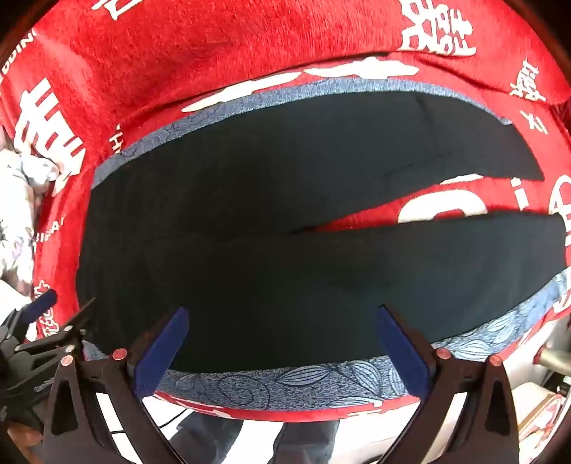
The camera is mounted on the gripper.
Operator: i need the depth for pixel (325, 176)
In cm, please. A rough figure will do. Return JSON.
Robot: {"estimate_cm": 20}
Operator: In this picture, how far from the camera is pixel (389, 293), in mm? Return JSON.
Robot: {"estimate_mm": 160}
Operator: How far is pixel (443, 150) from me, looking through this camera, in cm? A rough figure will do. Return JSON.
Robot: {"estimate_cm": 18}
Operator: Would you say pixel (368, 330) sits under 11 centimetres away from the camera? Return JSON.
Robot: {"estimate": false}
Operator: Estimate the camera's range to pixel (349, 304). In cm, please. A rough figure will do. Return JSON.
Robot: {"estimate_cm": 16}
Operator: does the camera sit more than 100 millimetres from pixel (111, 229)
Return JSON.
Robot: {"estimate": true}
